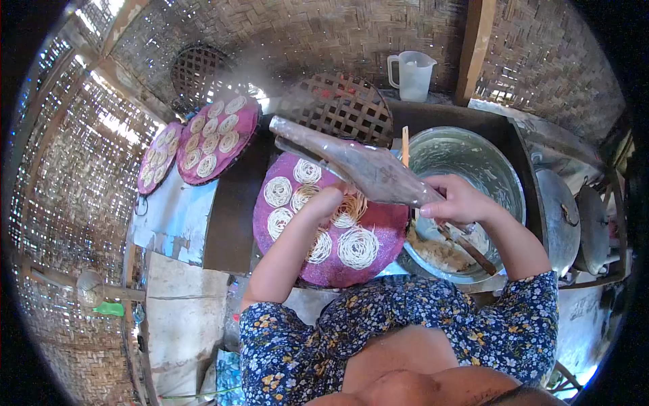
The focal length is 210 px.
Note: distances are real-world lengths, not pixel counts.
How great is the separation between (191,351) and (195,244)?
1185 millimetres

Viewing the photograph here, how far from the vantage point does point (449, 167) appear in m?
0.606

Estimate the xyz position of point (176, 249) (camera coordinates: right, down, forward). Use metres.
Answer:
(-0.446, 0.137, 0.497)

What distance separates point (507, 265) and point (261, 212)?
1.721 ft

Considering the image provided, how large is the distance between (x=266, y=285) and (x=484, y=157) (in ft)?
2.216

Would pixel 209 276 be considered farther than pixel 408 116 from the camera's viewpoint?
Yes

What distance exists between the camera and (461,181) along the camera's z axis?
24.5 cm

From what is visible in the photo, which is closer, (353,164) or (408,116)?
(353,164)

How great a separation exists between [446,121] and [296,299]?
1.294 metres

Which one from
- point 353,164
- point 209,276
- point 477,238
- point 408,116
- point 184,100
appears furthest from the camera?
point 209,276

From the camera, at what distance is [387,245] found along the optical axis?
39.5cm

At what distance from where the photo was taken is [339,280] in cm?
38.8

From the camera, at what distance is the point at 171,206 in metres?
0.561

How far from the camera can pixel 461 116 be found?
1.706 feet

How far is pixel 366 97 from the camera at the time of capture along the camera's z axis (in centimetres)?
56.9

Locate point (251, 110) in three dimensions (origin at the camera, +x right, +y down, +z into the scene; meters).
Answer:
(-0.228, -0.293, 0.573)

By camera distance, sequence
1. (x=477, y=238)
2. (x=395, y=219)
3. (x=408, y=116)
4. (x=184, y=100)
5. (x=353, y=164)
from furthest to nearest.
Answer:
1. (x=184, y=100)
2. (x=408, y=116)
3. (x=477, y=238)
4. (x=395, y=219)
5. (x=353, y=164)

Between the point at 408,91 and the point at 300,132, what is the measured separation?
1.828ft

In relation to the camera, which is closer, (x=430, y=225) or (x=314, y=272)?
(x=314, y=272)

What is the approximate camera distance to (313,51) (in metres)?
0.560

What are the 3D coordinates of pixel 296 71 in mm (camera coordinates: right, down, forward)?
(-107, -503, 667)

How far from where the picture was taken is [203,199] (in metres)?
0.518

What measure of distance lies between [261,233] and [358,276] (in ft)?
0.809
